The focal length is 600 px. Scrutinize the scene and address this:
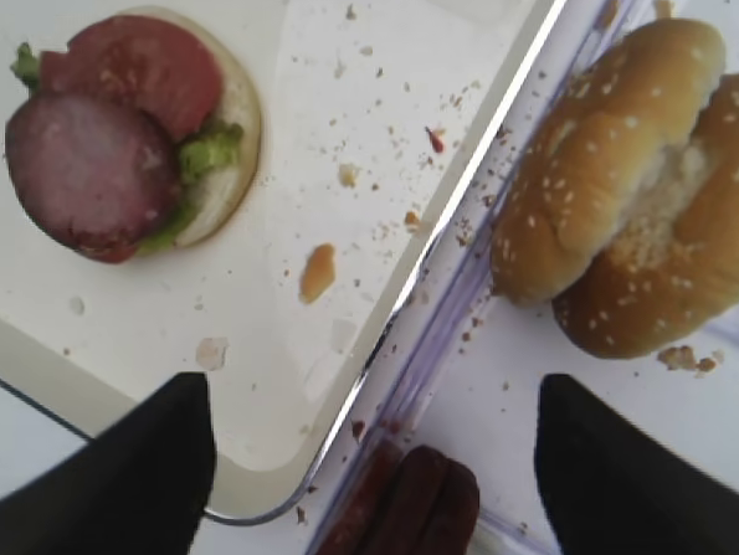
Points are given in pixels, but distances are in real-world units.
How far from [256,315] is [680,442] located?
16.1cm

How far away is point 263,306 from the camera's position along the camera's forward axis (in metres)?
0.24

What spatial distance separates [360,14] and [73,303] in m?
0.16

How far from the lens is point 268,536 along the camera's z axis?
244 mm

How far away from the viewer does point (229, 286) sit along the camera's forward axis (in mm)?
239

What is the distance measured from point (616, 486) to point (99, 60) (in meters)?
0.21

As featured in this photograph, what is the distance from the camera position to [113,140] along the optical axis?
20.2 centimetres

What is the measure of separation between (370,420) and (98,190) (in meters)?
0.13

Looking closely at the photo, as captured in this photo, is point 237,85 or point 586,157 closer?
point 586,157

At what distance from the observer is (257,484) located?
236 mm

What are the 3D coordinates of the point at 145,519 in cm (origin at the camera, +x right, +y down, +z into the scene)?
(-3.3, 3.6, 9.2)

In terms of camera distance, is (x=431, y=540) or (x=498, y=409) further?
(x=498, y=409)

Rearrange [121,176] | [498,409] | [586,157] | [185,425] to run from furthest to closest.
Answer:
[498,409]
[121,176]
[586,157]
[185,425]

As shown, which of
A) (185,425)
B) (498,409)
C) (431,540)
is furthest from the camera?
(498,409)

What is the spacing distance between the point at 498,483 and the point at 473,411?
0.091 feet

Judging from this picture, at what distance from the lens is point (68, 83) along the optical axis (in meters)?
0.21

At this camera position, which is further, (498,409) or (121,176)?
(498,409)

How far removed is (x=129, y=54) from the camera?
21.2 centimetres

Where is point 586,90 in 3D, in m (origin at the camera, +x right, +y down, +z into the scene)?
(0.055, -0.048, 0.153)

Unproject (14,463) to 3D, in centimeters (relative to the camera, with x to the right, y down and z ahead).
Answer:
(-14.8, 7.7, 26.0)

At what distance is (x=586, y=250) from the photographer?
13.9 cm

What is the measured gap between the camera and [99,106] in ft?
0.67

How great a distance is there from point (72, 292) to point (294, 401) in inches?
4.00
